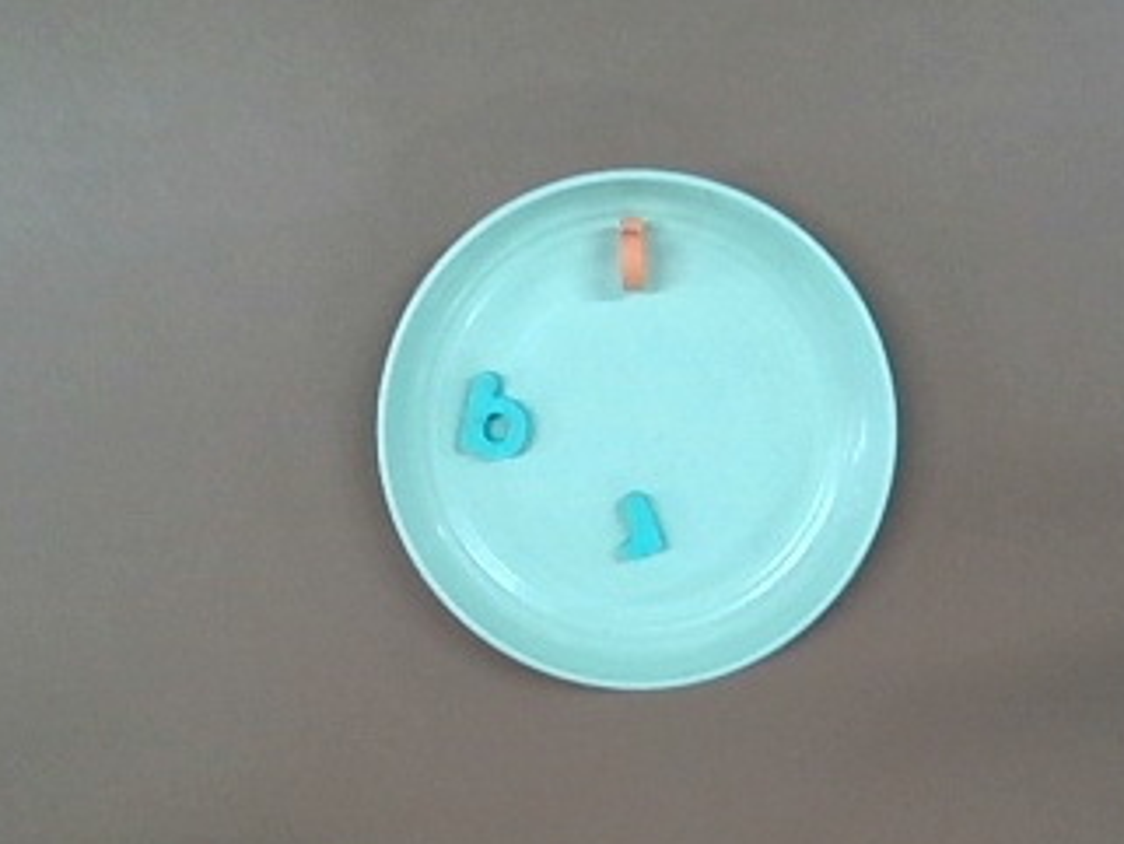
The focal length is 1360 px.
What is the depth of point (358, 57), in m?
0.50
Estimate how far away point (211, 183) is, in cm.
51.4
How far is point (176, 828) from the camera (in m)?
0.58
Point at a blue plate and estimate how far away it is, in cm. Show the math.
Location: (639, 478)
Edges: (637, 169), (637, 688)
Size in the image = 688 − 169 = 519 px
Actual size ≈ 20.0 cm
Depth = focal length × actual size / size in the image = 1360 × 20.0 / 519 = 52.4 cm
